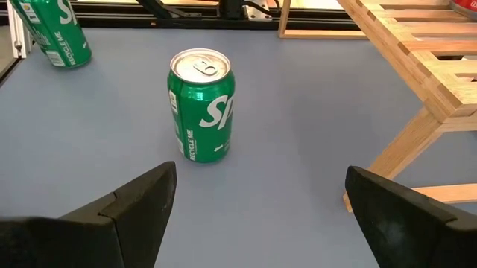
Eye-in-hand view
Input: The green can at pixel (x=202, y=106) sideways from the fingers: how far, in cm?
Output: Maybe 4.6 cm to the left.
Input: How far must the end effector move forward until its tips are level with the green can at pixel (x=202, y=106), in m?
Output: Still 0.119 m.
